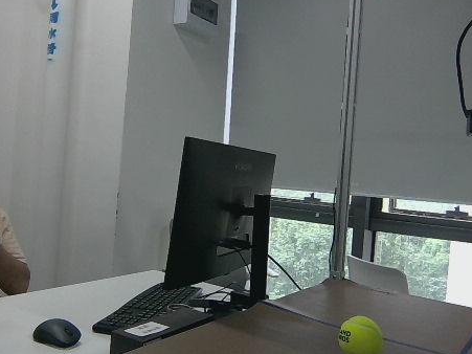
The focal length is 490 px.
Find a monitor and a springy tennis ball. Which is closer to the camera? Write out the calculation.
Monitor: pixel (223, 200), depth ≈ 113.8 cm
Springy tennis ball: pixel (360, 334), depth ≈ 75.3 cm
Compare the depths: 75.3 < 113.8
Closer to the camera: springy tennis ball
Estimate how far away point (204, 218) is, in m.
1.064
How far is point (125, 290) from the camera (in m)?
1.434
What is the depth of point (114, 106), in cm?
235.5
